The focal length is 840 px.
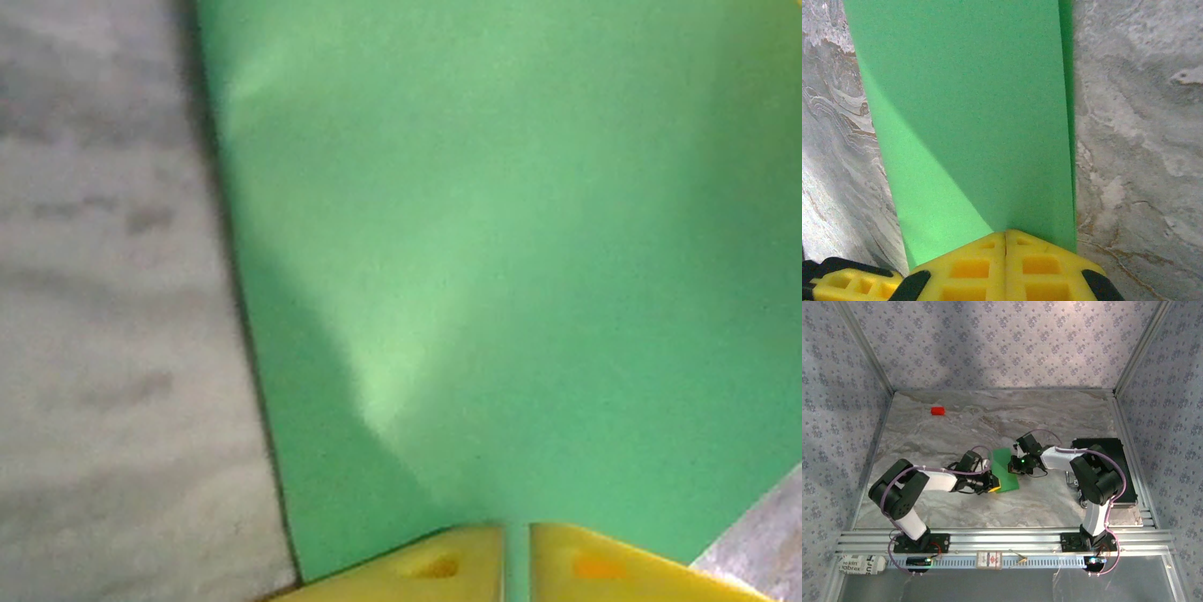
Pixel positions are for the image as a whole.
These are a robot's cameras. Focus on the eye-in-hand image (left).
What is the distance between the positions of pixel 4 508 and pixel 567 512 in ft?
0.227

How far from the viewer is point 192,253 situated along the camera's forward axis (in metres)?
0.059

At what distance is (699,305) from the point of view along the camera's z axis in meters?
0.115

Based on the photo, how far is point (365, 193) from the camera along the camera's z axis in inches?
2.65

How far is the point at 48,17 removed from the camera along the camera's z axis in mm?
47

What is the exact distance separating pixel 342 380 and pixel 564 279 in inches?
1.19

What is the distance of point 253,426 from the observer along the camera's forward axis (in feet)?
0.227

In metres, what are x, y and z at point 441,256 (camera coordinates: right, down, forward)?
(0.004, -0.004, 0.076)

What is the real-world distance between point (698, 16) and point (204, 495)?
7.1cm

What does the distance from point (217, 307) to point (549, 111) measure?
37 mm

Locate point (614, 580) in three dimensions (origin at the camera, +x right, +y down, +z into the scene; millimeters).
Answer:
(19, 25, 76)

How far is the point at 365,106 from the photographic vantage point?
64mm

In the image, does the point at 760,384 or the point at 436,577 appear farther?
the point at 760,384

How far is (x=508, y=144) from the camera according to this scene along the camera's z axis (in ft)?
0.252

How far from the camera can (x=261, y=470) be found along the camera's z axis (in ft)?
0.235

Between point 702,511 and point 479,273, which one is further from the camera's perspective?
point 702,511

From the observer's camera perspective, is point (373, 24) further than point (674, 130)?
No

